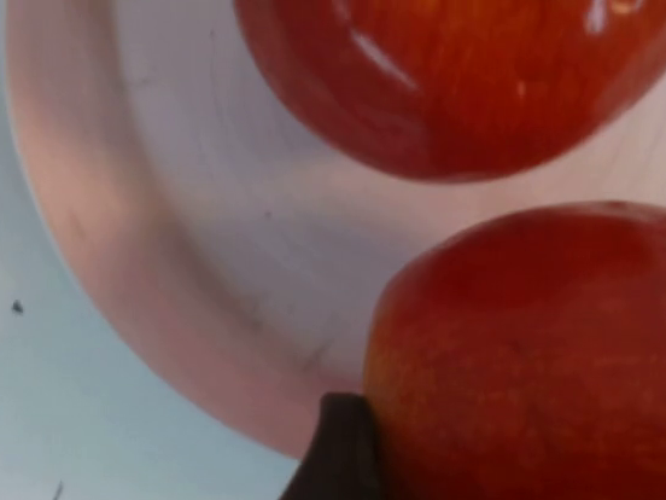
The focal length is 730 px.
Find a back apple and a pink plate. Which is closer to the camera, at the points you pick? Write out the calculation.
Back apple: at (457, 73), depth ~ 10.1 cm
Pink plate: at (169, 242), depth ~ 18.2 cm
Depths: 10.1 < 18.2
Closer: back apple
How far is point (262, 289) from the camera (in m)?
0.184
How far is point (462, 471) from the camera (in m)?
0.088
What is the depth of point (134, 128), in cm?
17.6
